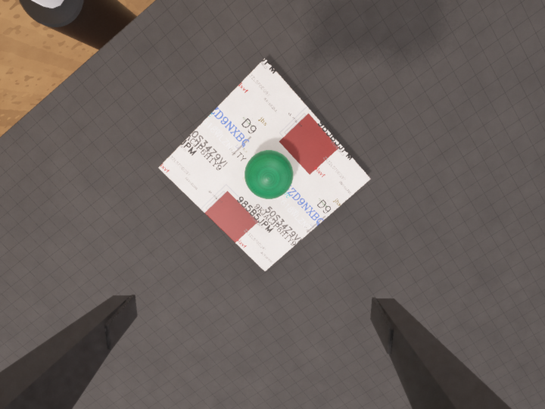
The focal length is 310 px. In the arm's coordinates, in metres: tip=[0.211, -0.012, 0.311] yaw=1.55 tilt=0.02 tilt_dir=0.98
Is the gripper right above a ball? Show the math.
Ball: at (269, 174)
Going straight down, the gripper lands at: (267, 184)
Gap right in the image ≈ 0.003 m
Gap up in the image ≈ 0.014 m
Image right, in the arm's axes = (cos(yaw), sin(yaw)) = (cos(1.55), sin(1.55)) = (0.021, 1.000)
Image up, in the arm's axes = (-sin(yaw), cos(yaw)) = (-1.000, 0.021)
Move = gap right × image right + gap up × image up = 0.003 × (0.021, 1.000) + 0.014 × (-1.000, 0.021) = (-0.014, 0.003) m
Target = tip + move = (0.211, -0.012) + (-0.014, 0.003) = (0.197, -0.009) m
Distance to move = √((-0.014)² + 0.003²) = 0.014 m
Lined up (within 0.02 m)? 0.014 < 0.02, so yes
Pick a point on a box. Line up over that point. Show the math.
Box: at (247, 133)
Going straight down, the gripper lands at: (267, 184)
Gap right in the image ≈ -0.028 m
Gap up in the image ≈ 0.062 m
Image right, in the arm's axes = (cos(yaw), sin(yaw)) = (cos(1.55), sin(1.55)) = (0.021, 1.000)
Image up, in the arm's axes = (-sin(yaw), cos(yaw)) = (-1.000, 0.021)
Move = gap right × image right + gap up × image up = -0.028 × (0.021, 1.000) + 0.062 × (-1.000, 0.021) = (-0.063, -0.027) m
Target = tip + move = (0.211, -0.012) + (-0.063, -0.027) = (0.148, -0.039) m
Distance to move = √((-0.063)² + (-0.027)²) = 0.069 m
Lined up before the move (within 0.02 m)? 0.069 ≥ 0.02, so no
